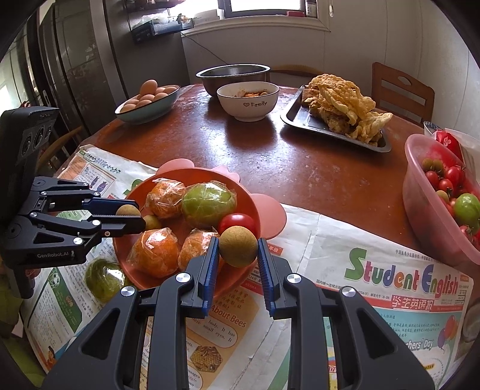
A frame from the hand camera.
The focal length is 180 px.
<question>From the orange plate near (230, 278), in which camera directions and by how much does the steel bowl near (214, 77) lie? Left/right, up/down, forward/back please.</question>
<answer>Left by 5 cm; up by 32 cm; forward by 21 cm</answer>
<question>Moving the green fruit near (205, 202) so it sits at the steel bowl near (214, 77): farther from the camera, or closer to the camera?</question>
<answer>Farther</answer>
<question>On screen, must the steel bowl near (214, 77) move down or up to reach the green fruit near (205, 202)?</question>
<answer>Down</answer>
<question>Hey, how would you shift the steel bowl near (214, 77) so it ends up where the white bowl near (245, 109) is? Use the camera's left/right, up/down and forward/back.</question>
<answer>Right by 6 cm; down by 11 cm; back by 6 cm</answer>
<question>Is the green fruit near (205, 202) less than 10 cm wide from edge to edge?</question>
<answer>Yes</answer>
